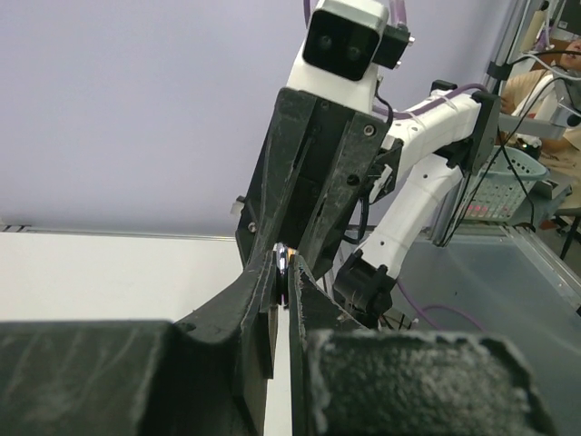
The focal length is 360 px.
How much further from the lens than the spot at pixel (x=404, y=124) is the spot at pixel (x=204, y=226)?
a) 22 centimetres
b) 45 centimetres
b
How much further from the lens than the spot at pixel (x=271, y=78) is the spot at pixel (x=124, y=187)?
a) 2 centimetres
b) 12 centimetres
c) 7 centimetres
d) 4 centimetres
b
How much further from the lens than the spot at pixel (x=270, y=193) is the spot at pixel (x=452, y=300)?
a) 30 centimetres
b) 51 centimetres
b
Please determine how far apart the spot at pixel (x=200, y=161) and the spot at pixel (x=124, y=187) are.
a) 18 centimetres
b) 11 centimetres
a
How much distance separates the camera from the spot at pixel (x=200, y=161)?
a) 38 centimetres
b) 19 centimetres
c) 9 centimetres
d) 75 centimetres
d
Between the spot at pixel (x=404, y=124) and the spot at pixel (x=270, y=193), how far is it?
a) 26 centimetres
b) 49 centimetres
c) 13 centimetres
d) 95 centimetres
a
How far are the spot at pixel (x=204, y=226) and the spot at pixel (x=452, y=300) from each other?
a) 57 centimetres
b) 93 centimetres
a
